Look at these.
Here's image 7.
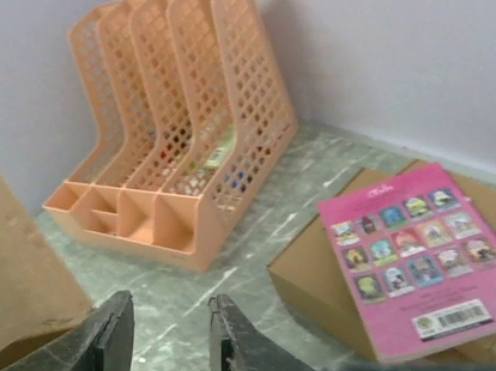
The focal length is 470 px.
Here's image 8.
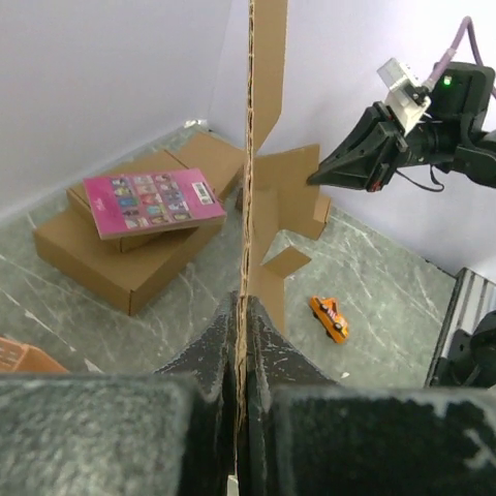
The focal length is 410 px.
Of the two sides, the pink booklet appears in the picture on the left.
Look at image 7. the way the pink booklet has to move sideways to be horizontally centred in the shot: left.
